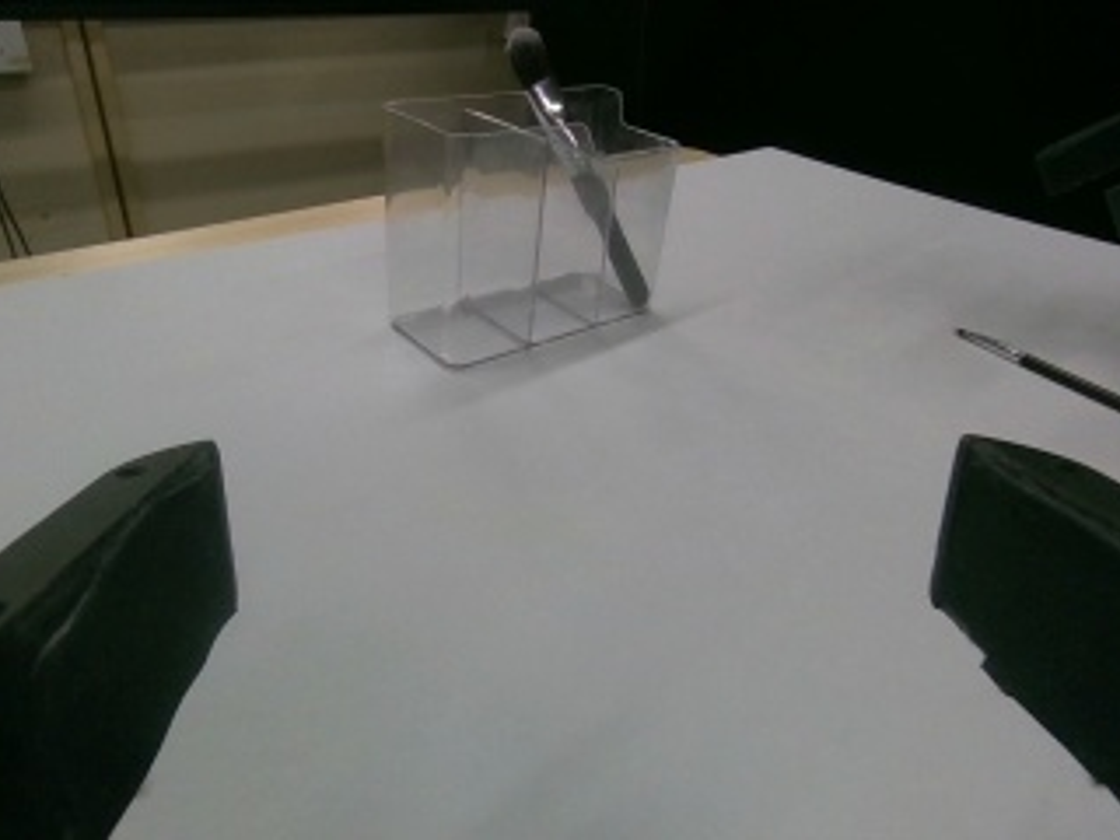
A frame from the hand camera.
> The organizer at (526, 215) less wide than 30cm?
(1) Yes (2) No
(1) Yes
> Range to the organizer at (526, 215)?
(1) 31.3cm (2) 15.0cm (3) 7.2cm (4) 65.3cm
(1) 31.3cm
